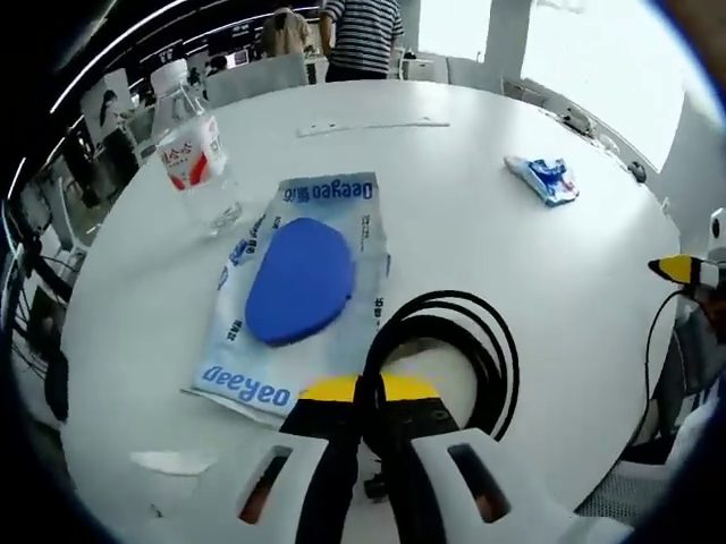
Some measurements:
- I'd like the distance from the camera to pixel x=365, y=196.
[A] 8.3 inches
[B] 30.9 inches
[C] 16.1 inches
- A
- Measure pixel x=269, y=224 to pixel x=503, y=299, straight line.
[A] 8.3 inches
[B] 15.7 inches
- A
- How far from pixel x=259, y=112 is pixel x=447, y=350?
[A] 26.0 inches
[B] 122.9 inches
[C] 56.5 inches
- A
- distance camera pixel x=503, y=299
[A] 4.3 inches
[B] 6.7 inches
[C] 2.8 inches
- B
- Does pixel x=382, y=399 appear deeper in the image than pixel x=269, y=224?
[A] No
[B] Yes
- A
